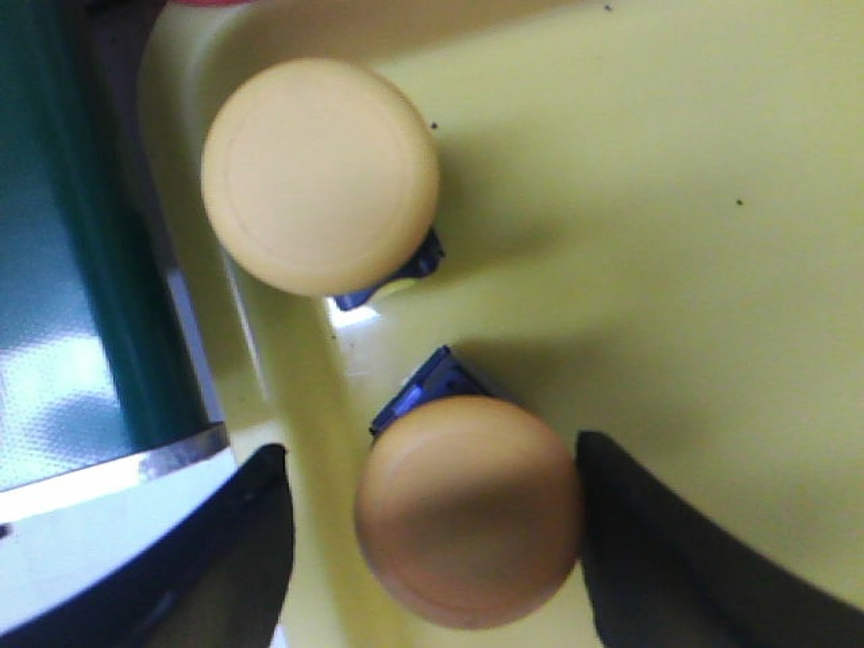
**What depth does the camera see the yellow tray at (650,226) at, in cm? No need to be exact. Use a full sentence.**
The range from the camera to the yellow tray at (650,226) is 19 cm.

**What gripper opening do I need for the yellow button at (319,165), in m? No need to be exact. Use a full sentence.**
To fit around the yellow button at (319,165), the fingers should spread 0.04 m.

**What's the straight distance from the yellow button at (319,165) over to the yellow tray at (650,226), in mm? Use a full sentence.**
The yellow tray at (650,226) lies at a distance from the yellow button at (319,165) of about 112 mm.

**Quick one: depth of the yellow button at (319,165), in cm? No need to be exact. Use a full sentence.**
From the viewpoint of this photo, the yellow button at (319,165) is 11 cm away.

